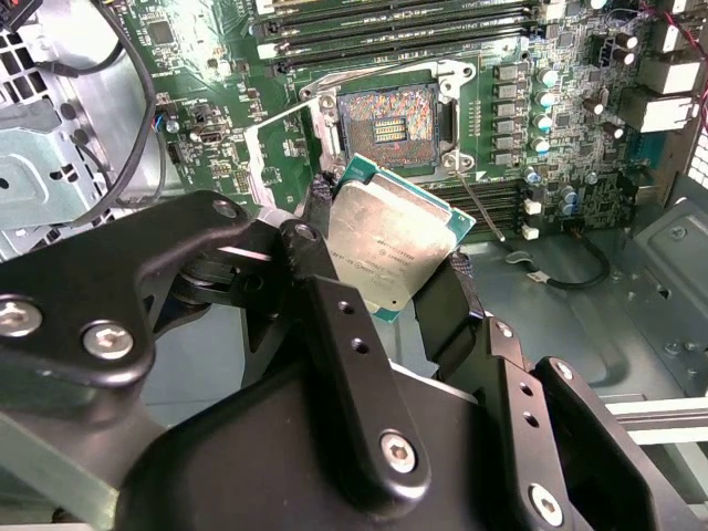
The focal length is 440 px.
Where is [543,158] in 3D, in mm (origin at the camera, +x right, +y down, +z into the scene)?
(123, -67, 280)

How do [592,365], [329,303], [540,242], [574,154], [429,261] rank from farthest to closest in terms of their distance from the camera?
[540,242] → [574,154] → [592,365] → [429,261] → [329,303]

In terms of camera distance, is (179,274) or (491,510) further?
(179,274)

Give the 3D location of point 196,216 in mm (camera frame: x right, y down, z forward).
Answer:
(-35, -11, 98)

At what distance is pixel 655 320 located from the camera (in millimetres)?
234

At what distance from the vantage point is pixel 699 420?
7.60 inches

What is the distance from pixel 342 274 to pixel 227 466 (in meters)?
0.097

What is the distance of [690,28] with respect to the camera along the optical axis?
22.0cm

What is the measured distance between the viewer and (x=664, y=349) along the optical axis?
221 mm

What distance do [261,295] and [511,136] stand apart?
0.215m

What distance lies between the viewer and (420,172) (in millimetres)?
286

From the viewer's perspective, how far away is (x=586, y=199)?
29.7 centimetres

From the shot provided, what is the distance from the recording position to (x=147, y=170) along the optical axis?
1.007ft

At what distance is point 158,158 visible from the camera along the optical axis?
30.0 centimetres

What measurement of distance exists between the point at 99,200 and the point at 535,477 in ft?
0.764

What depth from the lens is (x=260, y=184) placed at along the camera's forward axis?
0.774 feet

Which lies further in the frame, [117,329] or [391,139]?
[391,139]

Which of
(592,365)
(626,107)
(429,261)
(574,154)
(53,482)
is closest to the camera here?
(53,482)

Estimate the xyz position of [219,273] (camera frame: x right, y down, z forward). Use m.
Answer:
(-0.033, 0.003, 0.108)

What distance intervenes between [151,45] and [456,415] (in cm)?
26.0

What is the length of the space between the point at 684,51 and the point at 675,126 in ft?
0.123

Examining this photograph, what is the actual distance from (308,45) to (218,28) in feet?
0.166

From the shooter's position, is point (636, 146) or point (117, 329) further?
point (636, 146)
